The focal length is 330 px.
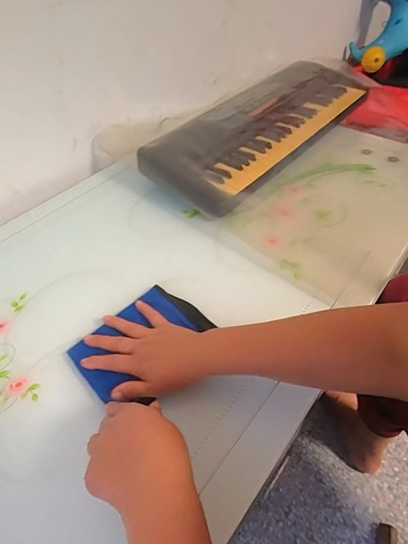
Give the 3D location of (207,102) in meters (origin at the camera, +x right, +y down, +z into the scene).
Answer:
(0.011, -0.514, 1.008)

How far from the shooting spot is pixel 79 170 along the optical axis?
820mm

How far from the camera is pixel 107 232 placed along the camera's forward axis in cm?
67.6

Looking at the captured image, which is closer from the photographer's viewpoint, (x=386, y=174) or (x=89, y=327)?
(x=89, y=327)

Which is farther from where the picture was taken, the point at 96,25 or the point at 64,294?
the point at 96,25

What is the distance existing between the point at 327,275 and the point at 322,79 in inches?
27.87

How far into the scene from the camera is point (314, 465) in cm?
77.3

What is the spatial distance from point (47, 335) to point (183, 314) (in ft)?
0.715

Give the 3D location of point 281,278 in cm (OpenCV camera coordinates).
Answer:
(13.4, 1.1, 57.4)

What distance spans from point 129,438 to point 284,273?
0.376m

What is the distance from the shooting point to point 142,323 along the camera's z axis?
1.677 ft

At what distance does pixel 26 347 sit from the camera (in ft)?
1.687

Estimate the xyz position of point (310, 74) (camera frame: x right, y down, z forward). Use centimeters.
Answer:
(31.3, -57.9, 97.2)

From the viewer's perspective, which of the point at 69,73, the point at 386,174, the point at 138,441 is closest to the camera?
the point at 138,441

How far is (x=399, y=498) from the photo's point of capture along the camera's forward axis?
28.37 inches

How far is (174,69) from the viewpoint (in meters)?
0.942

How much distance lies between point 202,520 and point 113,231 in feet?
1.748

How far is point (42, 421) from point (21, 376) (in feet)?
0.268

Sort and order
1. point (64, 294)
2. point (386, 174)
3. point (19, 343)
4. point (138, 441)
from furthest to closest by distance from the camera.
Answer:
point (386, 174), point (64, 294), point (19, 343), point (138, 441)

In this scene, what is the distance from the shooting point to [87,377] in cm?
46.3

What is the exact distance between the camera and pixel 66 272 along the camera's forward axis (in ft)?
2.002

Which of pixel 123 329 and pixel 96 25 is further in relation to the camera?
pixel 96 25

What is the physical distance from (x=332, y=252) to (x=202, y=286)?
235 millimetres
